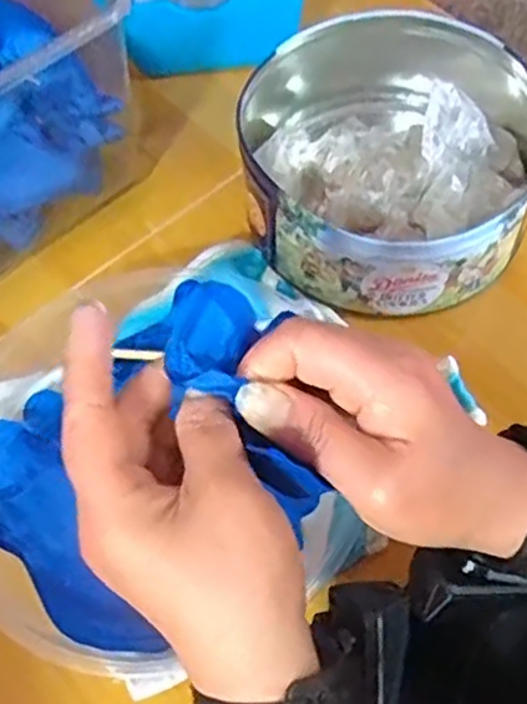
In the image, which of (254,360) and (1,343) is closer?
(254,360)

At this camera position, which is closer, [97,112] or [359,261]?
[359,261]

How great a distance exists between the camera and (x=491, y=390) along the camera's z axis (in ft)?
1.55

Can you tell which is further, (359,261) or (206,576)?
(359,261)

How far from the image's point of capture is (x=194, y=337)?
12.00 inches

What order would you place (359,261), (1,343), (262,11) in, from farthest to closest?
(262,11) → (1,343) → (359,261)

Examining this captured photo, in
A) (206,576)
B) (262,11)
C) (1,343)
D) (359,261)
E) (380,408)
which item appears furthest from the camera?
(262,11)

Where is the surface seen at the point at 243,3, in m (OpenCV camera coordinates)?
(-0.013, -0.242, 0.588)

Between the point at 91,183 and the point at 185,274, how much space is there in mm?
104

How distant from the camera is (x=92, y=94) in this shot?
0.51 metres

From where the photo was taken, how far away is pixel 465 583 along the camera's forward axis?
34.1cm

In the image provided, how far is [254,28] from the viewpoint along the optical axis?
596 mm

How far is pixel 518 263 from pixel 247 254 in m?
0.18

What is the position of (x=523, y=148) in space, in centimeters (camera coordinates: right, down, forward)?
(17.5, -13.4, 53.6)

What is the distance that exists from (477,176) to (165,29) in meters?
0.26

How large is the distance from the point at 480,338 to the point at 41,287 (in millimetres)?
289

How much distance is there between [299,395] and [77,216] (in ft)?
1.05

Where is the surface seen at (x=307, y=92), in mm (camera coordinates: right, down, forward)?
(32, -180, 578)

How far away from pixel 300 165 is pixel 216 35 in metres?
0.14

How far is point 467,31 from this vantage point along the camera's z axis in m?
0.52

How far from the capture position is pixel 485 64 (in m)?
0.53

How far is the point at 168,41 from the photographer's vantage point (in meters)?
0.60

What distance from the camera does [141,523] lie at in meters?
0.27
